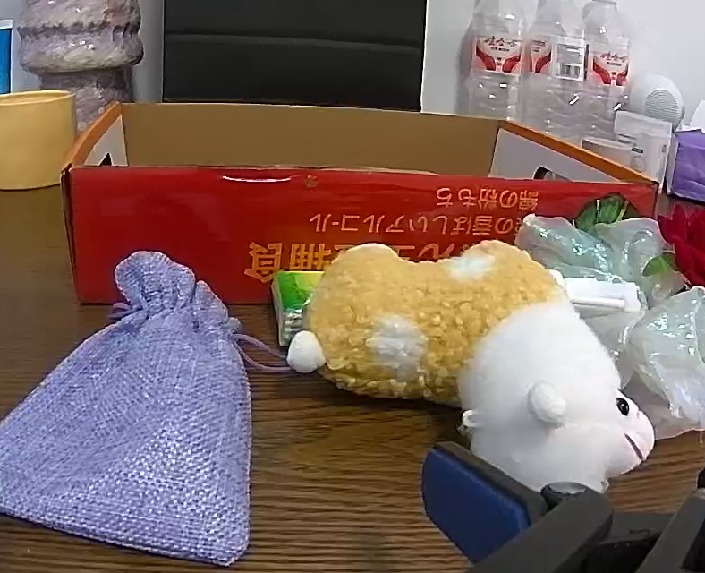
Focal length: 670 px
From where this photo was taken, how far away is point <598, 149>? 25.8 in
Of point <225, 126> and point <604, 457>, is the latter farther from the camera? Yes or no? no
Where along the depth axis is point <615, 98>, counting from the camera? 29.3 in
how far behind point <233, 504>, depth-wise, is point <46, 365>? 2.9 in
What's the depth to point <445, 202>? 13.1 in
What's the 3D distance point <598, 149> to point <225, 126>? 15.3 in
